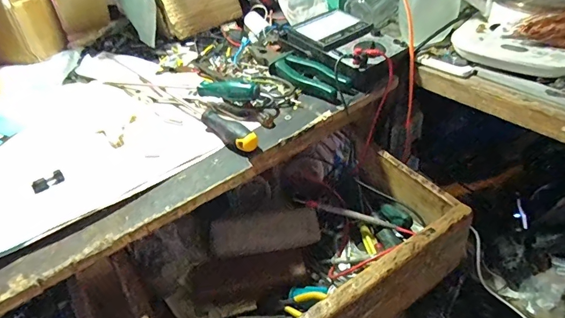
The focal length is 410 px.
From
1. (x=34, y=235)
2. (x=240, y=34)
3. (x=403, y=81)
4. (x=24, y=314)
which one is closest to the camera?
(x=34, y=235)

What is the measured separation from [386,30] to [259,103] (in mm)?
299

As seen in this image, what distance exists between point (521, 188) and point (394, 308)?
50.3 cm

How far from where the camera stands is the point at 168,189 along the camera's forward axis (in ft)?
1.56

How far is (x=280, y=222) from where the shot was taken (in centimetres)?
59.0

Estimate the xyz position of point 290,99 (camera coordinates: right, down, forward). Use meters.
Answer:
(0.011, -0.086, 0.579)

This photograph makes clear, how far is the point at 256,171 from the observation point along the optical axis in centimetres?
49.5

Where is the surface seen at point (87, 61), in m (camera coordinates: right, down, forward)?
(-0.348, -0.175, 0.712)

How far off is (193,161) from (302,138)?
143 mm

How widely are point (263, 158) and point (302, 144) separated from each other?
0.06m

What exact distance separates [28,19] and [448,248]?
29.80 inches

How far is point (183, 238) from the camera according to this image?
56.4cm

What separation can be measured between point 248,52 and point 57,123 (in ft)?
1.04

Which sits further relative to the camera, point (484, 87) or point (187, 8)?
point (187, 8)

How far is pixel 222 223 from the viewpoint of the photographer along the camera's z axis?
58.7cm

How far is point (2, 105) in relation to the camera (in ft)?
2.10

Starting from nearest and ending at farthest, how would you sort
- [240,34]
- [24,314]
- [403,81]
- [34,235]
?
[34,235], [24,314], [403,81], [240,34]

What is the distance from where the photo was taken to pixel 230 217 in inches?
23.33

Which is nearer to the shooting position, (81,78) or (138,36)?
(81,78)

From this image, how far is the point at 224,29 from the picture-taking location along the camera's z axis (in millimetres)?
734

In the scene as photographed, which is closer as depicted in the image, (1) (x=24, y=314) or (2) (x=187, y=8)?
(1) (x=24, y=314)

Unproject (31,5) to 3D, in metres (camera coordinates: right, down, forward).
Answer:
(-0.437, -0.268, 0.688)

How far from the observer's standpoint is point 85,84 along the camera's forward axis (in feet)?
2.19
